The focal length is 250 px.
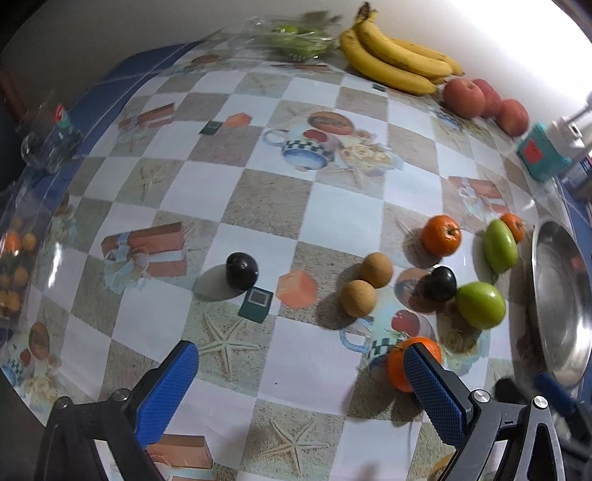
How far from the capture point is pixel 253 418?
136 millimetres

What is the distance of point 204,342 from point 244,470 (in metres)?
0.103

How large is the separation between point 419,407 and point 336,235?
0.156m

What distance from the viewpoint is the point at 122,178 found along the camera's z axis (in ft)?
0.716

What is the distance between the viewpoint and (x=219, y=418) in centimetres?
13.4

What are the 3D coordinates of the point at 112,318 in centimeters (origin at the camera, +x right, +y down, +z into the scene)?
(-15.6, 6.0, 15.8)

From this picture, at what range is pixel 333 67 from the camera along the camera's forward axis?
0.325m

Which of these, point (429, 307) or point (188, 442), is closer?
point (188, 442)

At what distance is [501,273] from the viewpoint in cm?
17.9

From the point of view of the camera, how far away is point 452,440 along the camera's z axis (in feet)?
0.159

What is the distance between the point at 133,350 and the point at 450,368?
259 mm

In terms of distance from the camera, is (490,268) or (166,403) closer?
(166,403)

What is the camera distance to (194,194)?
20.9cm

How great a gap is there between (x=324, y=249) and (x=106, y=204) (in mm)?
228

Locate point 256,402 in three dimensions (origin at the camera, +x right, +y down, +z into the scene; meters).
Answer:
(-0.028, 0.110, 0.142)

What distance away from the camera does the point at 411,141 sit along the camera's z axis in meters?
0.253

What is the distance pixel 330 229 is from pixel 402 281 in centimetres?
7.2

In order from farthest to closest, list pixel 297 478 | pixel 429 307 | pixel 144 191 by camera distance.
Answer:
pixel 144 191 → pixel 429 307 → pixel 297 478

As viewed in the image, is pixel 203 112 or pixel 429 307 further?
pixel 203 112

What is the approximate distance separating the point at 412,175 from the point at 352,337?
6.85 inches

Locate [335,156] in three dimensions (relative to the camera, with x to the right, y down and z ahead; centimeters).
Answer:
(3.9, -8.4, 23.4)

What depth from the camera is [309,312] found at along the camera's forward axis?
170 millimetres

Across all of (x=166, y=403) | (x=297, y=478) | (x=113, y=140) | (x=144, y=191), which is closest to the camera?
(x=166, y=403)
